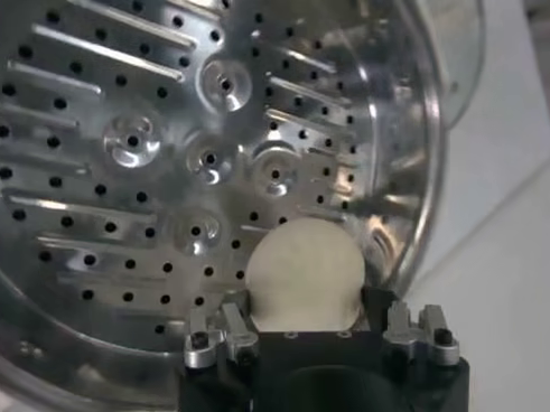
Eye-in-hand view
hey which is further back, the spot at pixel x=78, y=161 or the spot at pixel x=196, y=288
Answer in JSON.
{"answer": "spot at pixel x=196, y=288"}

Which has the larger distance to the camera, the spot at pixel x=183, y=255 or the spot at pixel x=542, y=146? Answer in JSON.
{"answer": "spot at pixel x=542, y=146"}

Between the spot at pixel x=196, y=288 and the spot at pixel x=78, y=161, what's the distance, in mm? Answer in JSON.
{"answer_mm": 111}

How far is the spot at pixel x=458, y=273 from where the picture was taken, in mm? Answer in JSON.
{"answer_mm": 550}

